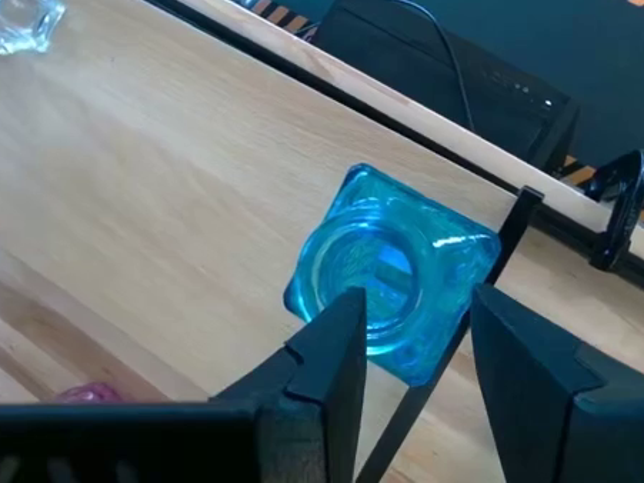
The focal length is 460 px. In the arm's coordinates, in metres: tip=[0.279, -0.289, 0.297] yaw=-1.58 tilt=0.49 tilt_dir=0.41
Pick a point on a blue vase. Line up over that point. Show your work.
Blue vase: at (393, 235)
Going straight down, the gripper lands at: (454, 282)
Offset right in the picture: about -0.016 m
Offset up in the picture: about 0.020 m
Picture right, in the arm's axes = (cos(yaw), sin(yaw)) = (cos(-1.58), sin(-1.58)) = (-0.009, -1.000)
Picture up, in the arm's axes = (-sin(yaw), cos(yaw)) = (1.000, -0.009)
Move = offset right * picture right + offset up * picture up = -0.016 * (-0.009, -1.000) + 0.020 * (1.000, -0.009) = (0.020, 0.016) m
Target = tip + move = (0.279, -0.289) + (0.020, 0.016) = (0.299, -0.273) m
Distance to move = sqrt(0.020^2 + 0.016^2) = 0.026 m
Lined up before moving (within 0.02 m)? 0.026 >= 0.02, so no
